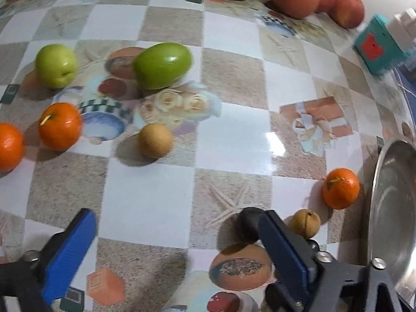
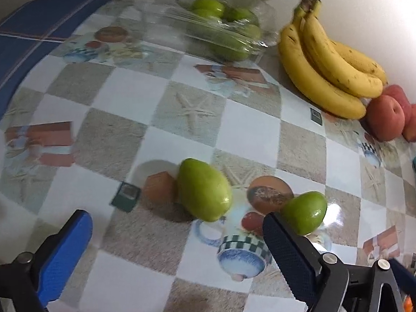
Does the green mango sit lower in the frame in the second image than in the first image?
yes

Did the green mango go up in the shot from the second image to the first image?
yes

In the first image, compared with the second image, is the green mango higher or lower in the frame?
higher

